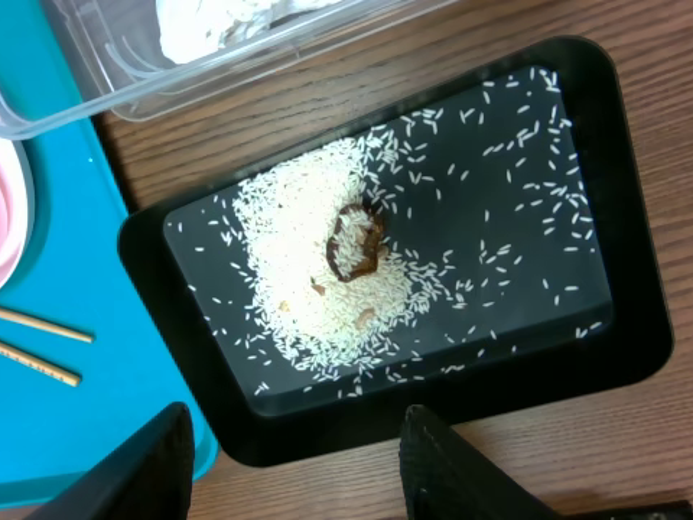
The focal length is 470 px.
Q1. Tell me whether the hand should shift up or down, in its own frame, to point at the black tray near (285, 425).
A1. down

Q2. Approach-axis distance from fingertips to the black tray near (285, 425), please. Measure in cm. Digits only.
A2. 18.4

